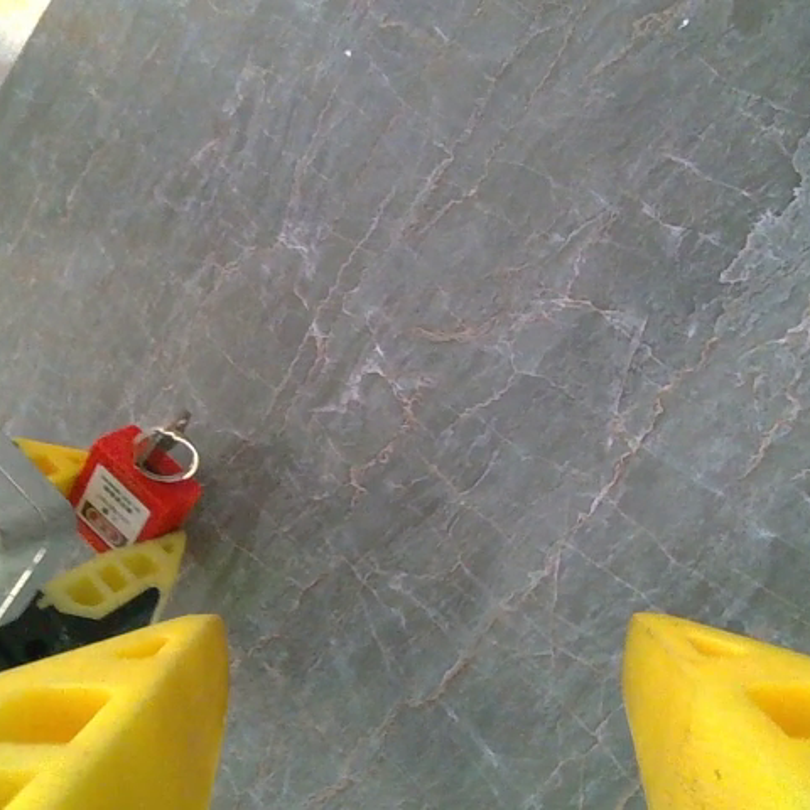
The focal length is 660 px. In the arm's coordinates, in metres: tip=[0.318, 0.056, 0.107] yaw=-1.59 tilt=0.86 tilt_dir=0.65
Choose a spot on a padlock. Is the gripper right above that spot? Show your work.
Padlock: pixel (134, 493)
Spot straight below the gripper: (639, 592)
Error right in the picture ≈ -0.168 m
Error up in the picture ≈ 0.028 m
Picture right, in the arm's axes = (cos(yaw), sin(yaw)) = (cos(-1.59), sin(-1.59)) = (-0.019, -1.000)
Picture up, in the arm's axes = (-sin(yaw), cos(yaw)) = (1.000, -0.019)
Move = error right × picture right + error up × picture up = -0.168 × (-0.019, -1.000) + 0.028 × (1.000, -0.019) = (0.031, 0.167) m
Target = tip + move = (0.318, 0.056) + (0.031, 0.167) = (0.349, 0.223) m
Length of the move = √(0.031² + 0.167²) = 0.170 m
Lined up (within 0.02 m)? 0.170 ≥ 0.02, so no
